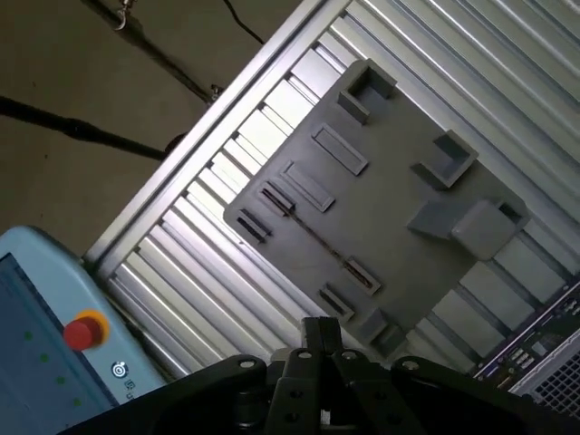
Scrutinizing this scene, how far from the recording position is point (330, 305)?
13.46 inches

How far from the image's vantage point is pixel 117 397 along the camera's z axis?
13.67 inches

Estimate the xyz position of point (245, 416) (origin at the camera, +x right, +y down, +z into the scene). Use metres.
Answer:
(-0.013, 0.057, 0.104)

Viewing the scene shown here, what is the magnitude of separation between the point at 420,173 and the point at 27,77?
1433 millimetres

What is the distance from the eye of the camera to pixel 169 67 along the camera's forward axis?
23.24 inches

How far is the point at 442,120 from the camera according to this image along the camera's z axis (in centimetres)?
34.2

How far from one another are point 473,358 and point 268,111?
321mm

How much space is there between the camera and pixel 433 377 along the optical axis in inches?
4.23

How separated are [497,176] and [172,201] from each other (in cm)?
32.3

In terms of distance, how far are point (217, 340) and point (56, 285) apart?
6.52 inches

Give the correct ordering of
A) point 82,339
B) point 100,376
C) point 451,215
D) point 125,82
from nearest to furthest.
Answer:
point 451,215 < point 82,339 < point 100,376 < point 125,82

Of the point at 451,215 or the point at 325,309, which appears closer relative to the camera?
the point at 451,215

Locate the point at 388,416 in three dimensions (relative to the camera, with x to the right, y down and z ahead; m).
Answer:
(0.023, 0.045, 0.082)

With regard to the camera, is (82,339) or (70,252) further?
(70,252)

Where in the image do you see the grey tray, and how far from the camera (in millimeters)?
(390, 181), 344 millimeters

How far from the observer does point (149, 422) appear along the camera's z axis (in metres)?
0.08

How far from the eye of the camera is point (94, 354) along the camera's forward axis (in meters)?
0.34

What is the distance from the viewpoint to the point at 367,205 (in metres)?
0.35
